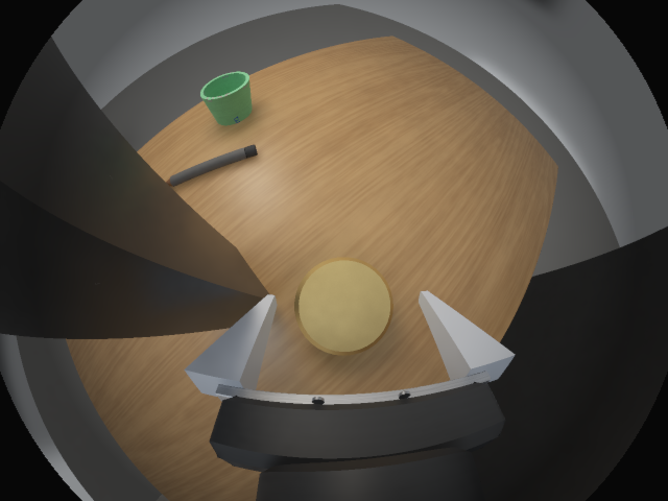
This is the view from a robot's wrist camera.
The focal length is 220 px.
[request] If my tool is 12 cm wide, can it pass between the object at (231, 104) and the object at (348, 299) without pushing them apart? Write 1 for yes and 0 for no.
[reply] 1
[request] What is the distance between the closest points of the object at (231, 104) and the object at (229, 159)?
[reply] approximately 7 cm
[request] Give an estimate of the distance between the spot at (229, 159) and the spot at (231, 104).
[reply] approximately 8 cm
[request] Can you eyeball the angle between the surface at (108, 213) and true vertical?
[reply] approximately 0°
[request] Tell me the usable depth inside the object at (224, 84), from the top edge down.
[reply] approximately 6 cm
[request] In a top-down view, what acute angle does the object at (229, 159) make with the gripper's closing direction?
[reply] approximately 18°
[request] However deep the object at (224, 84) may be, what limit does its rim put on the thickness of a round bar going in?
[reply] approximately 6 cm
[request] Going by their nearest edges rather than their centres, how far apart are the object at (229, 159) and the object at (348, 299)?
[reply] approximately 16 cm
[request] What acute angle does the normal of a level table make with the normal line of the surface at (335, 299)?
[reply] approximately 0°
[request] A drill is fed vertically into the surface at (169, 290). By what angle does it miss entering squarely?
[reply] approximately 90°
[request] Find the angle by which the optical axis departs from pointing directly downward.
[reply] approximately 16°
